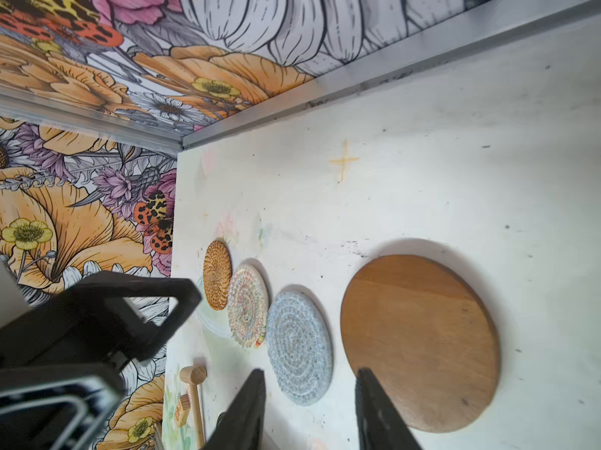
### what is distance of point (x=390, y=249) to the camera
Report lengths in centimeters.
19.4cm

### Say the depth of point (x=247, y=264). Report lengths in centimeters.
34.0cm

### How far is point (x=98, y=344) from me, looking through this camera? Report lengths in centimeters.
16.4cm

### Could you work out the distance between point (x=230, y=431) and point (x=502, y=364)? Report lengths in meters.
0.155m

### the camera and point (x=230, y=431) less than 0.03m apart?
no

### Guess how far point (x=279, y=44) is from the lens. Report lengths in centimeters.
24.6cm

